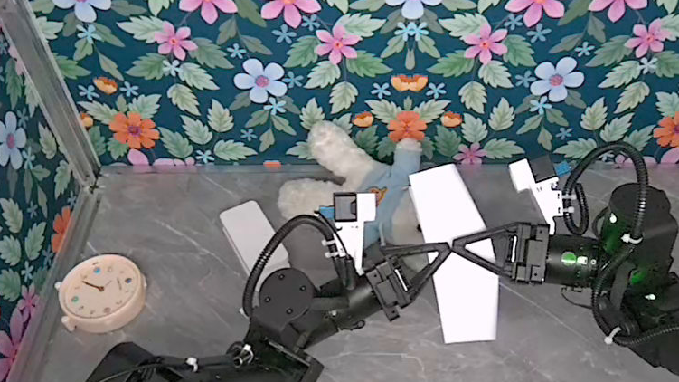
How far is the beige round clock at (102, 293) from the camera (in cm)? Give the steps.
Edge pixels: (57, 293), (148, 293)
Actual size: about 14.3 cm
Size in pixels = 148 - 57 = 91 px
Focal length: about 660 px
Distance from the camera = focal length * actual size / size in pixels = 660 * 14.3 / 91 = 103.7 cm
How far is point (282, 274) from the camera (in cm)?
67.7
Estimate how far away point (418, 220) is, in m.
0.768
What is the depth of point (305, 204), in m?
1.099
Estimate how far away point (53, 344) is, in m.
1.024
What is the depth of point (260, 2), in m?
1.006
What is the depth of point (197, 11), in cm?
101.6
